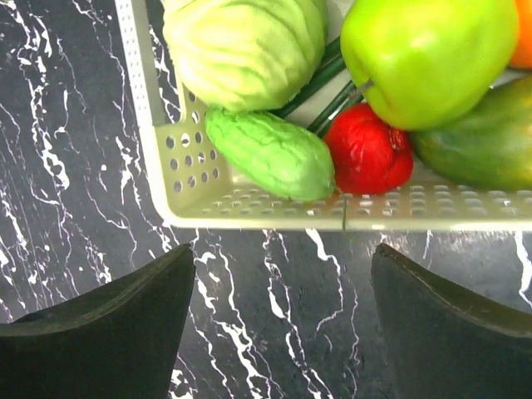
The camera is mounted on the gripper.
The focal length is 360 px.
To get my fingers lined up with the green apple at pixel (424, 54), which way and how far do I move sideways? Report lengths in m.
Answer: Right 0.062 meters.
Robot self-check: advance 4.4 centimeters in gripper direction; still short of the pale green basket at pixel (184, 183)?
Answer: Yes.
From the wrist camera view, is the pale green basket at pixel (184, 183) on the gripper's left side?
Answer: Yes.
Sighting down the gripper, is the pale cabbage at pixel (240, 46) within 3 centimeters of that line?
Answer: No.
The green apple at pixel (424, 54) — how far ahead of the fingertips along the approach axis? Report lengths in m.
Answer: 0.065 meters.
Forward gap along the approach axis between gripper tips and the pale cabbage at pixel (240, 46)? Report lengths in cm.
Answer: 9.7 centimeters.
